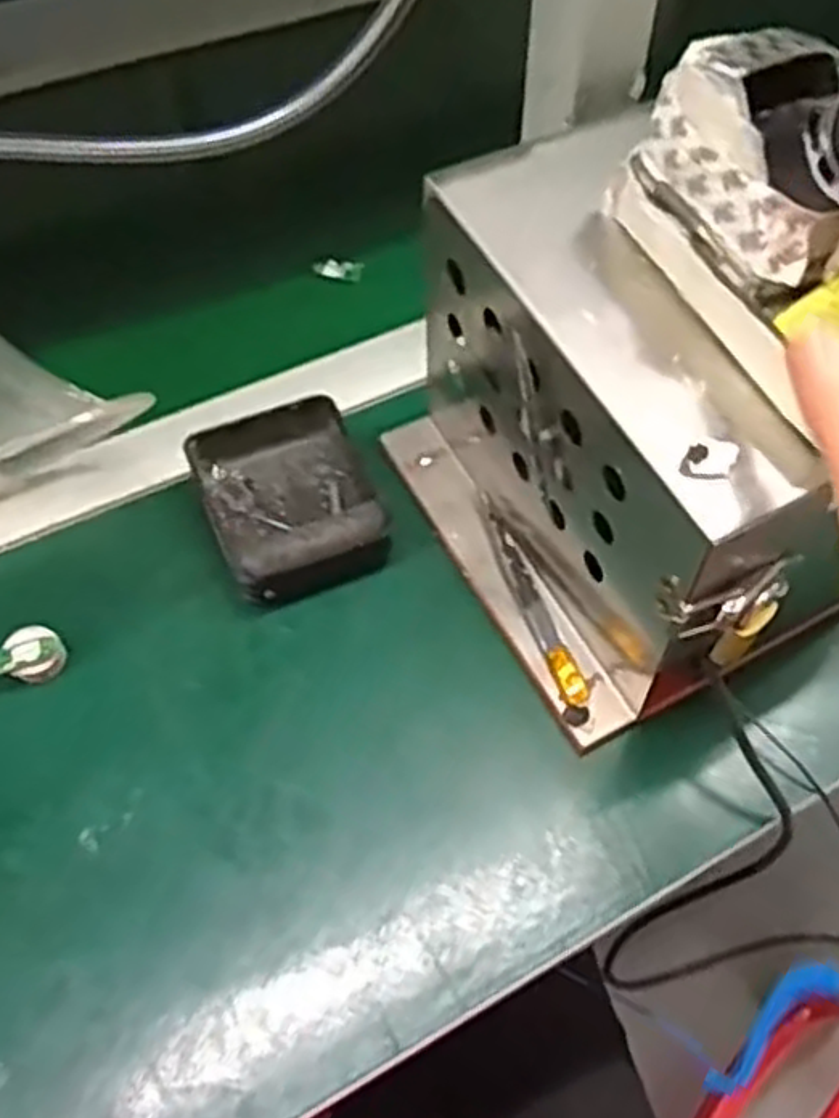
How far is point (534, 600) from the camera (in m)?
0.48
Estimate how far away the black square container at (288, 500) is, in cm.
49.9
